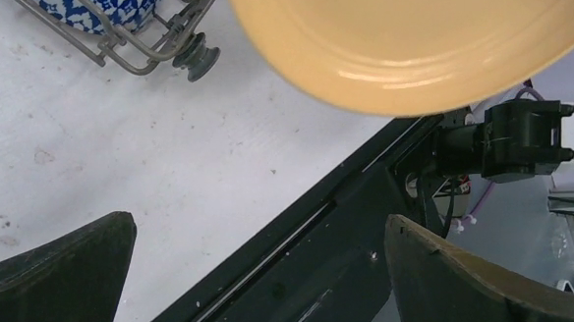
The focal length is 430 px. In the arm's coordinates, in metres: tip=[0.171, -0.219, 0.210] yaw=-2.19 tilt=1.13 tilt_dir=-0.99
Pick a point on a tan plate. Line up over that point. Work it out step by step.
Tan plate: pixel (404, 21)
Where the gripper would land: (100, 220)
Offset right in the picture ≈ 0.092 m
Offset up in the picture ≈ 0.102 m
Picture right, in the arm's axes = (cos(yaw), sin(yaw)) = (cos(-2.19), sin(-2.19)) = (-0.580, -0.814)
Picture up, in the arm's axes = (-sin(yaw), cos(yaw)) = (0.814, -0.580)
Move = offset right × picture right + offset up × picture up = 0.092 × (-0.580, -0.814) + 0.102 × (0.814, -0.580) = (0.030, -0.134) m
Target = tip + move = (0.171, -0.219) + (0.030, -0.134) = (0.201, -0.353) m
Distance to move = √(0.030² + (-0.134)²) = 0.137 m
Lined up before moving (within 0.02 m)? 0.137 ≥ 0.02, so no
